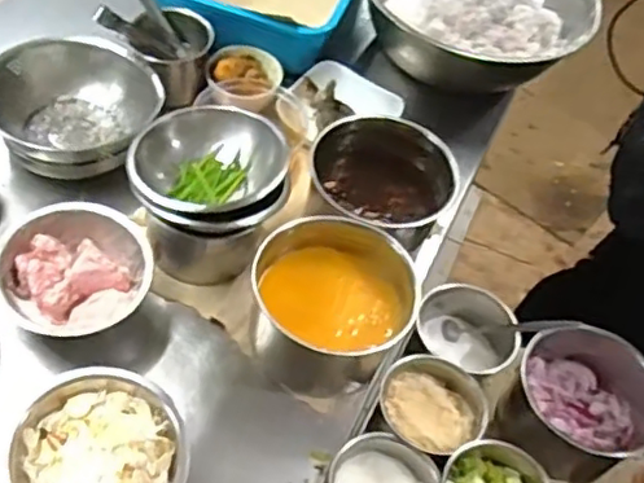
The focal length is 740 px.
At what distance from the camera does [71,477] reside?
662 millimetres

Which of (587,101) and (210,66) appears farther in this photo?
(587,101)

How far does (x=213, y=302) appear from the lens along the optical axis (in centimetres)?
84.0

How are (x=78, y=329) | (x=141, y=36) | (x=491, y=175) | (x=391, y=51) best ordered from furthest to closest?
(x=491, y=175), (x=391, y=51), (x=141, y=36), (x=78, y=329)

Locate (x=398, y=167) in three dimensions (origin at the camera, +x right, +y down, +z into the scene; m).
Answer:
(0.087, -0.087, 0.903)

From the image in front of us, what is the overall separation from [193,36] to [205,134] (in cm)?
25.6

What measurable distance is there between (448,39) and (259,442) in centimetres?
61.2

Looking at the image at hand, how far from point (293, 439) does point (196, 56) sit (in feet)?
1.701

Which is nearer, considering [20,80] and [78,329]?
[78,329]

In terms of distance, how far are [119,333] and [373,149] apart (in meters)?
0.366

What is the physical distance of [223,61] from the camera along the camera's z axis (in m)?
0.977

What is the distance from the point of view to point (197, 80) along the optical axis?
992 mm

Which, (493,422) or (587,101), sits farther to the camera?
(587,101)

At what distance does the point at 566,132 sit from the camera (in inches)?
80.80

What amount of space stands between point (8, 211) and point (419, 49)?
0.594 meters

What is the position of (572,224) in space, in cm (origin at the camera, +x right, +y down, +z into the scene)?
(62.6, -3.9, 198.8)

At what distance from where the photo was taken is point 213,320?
827mm

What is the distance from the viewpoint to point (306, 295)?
813 millimetres

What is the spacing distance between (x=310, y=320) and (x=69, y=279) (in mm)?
264

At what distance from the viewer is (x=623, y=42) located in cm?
227.0

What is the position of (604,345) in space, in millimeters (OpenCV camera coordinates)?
(330, 125, 923)

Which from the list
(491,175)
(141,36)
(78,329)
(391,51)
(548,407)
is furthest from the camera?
(491,175)

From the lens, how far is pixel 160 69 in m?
0.966
